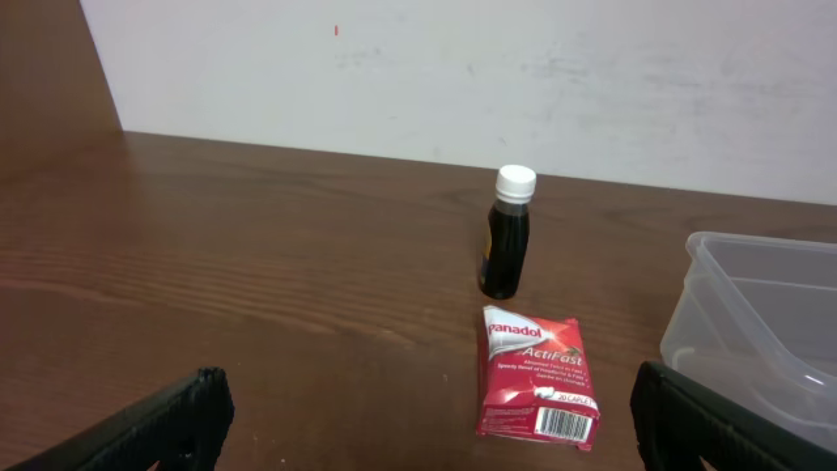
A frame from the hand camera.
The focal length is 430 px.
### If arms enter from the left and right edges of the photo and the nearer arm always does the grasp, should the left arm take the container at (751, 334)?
No.

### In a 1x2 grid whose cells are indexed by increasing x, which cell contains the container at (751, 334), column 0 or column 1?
Column 1.

